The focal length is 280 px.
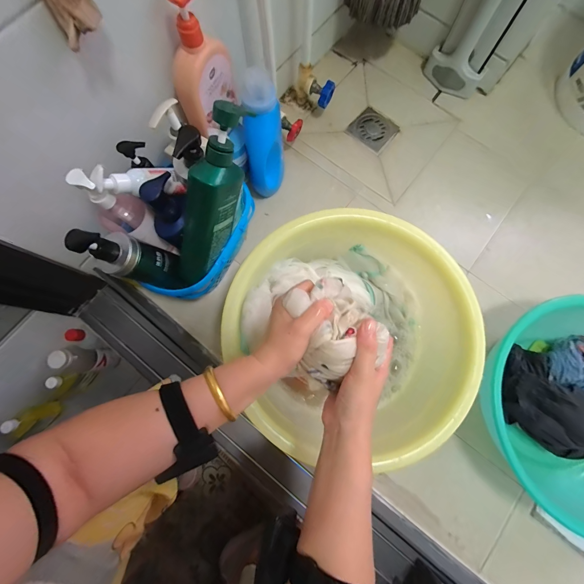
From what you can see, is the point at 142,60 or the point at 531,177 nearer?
the point at 142,60

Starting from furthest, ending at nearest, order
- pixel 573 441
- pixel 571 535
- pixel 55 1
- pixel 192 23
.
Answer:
pixel 571 535, pixel 573 441, pixel 192 23, pixel 55 1

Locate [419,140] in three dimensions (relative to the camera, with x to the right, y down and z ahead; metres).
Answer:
(0.312, -0.372, 0.694)

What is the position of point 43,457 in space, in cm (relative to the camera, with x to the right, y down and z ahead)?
(-19.7, 13.1, 22.5)

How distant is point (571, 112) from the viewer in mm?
682

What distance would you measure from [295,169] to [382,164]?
21.2 cm

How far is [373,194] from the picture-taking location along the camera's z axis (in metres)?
0.655

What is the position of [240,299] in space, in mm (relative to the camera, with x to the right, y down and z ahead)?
(-79, 12, 442)

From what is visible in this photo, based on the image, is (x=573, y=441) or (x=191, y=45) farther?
(x=573, y=441)

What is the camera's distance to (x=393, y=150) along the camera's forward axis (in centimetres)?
69.2

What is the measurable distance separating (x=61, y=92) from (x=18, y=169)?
0.122 m

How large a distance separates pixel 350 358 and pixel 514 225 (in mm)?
603

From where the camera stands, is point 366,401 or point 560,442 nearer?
point 366,401

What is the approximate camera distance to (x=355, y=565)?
24.1 cm

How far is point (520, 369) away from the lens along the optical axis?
0.534 metres

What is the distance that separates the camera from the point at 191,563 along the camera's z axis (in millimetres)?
671

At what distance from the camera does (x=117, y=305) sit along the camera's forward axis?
22.99 inches

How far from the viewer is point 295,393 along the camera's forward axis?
528 millimetres

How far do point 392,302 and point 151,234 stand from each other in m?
0.443

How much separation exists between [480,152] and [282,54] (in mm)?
514

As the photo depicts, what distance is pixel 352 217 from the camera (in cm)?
45.5

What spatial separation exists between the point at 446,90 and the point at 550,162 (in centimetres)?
30.3

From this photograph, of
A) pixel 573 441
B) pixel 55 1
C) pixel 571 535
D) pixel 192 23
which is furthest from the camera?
pixel 571 535
